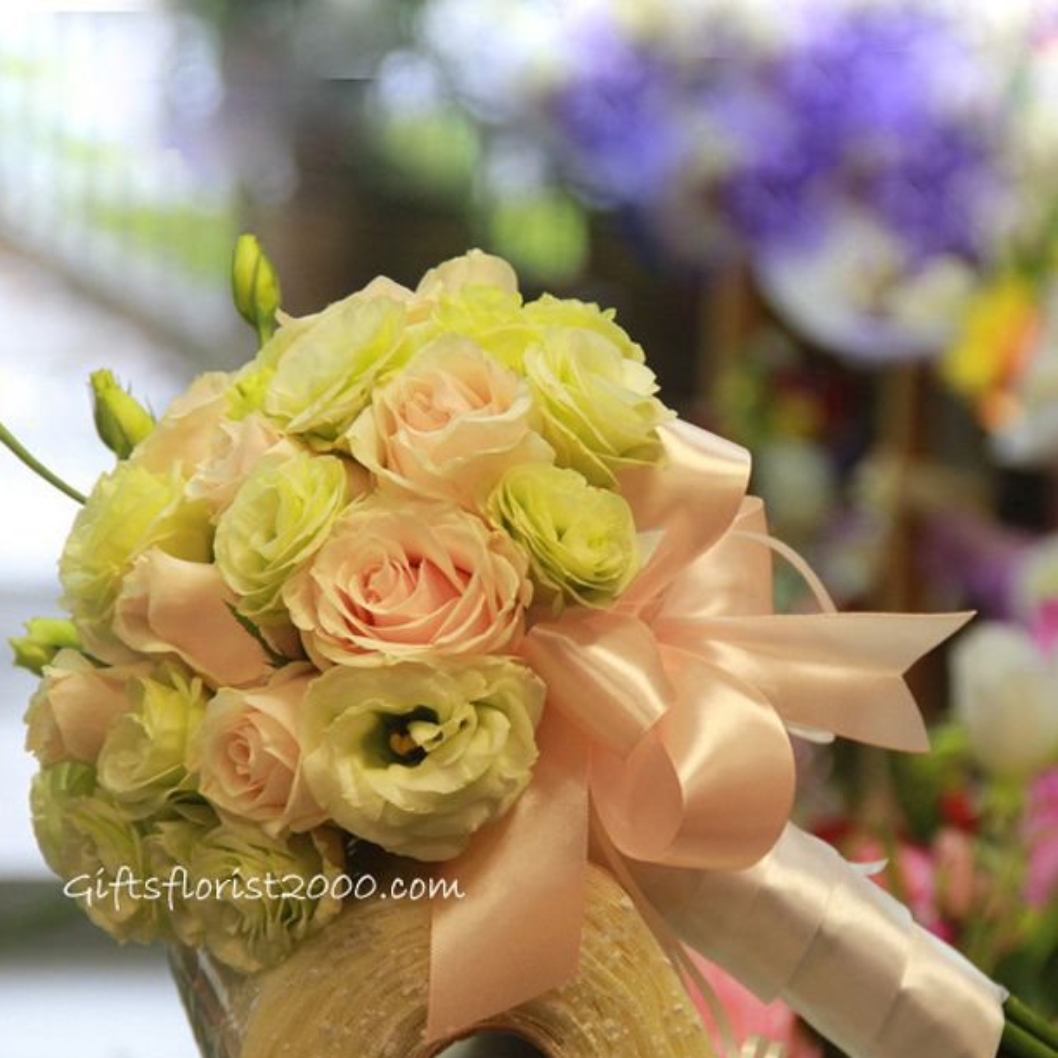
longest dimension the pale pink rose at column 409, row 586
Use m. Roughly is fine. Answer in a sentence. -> It comes to about 0.06 m.
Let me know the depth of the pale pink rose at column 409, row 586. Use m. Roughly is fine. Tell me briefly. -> Maybe 0.60 m.
